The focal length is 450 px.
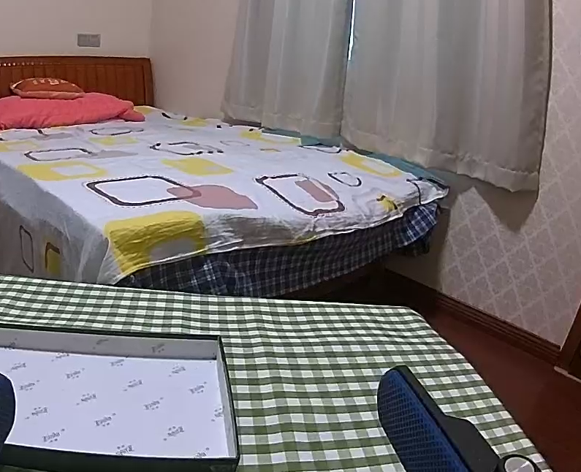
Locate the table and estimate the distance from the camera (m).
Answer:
[335, 344], 0.639 m

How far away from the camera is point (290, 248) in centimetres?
113.0

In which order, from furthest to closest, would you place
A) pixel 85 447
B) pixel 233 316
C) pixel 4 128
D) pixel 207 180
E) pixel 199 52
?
pixel 199 52
pixel 4 128
pixel 207 180
pixel 233 316
pixel 85 447

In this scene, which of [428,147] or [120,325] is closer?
[120,325]

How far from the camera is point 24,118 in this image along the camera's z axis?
191.0 centimetres

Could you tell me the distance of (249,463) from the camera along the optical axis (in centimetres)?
40.2

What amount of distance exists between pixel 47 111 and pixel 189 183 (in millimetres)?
1398

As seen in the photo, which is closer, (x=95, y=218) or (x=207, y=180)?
(x=95, y=218)

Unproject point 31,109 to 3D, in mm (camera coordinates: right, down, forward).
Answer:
(-1298, -671, 1964)

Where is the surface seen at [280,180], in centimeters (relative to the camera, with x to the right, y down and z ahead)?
(-2.6, -16.4, 133.7)

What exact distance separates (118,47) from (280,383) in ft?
9.623

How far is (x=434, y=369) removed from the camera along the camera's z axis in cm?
60.9

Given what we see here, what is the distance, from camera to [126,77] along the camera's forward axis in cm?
283.3

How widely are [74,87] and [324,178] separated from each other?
1630 mm

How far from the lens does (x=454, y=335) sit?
1.737 metres

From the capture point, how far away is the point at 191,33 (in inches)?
104.91

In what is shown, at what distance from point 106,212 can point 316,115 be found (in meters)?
1.426

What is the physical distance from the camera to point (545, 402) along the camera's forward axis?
1362 millimetres
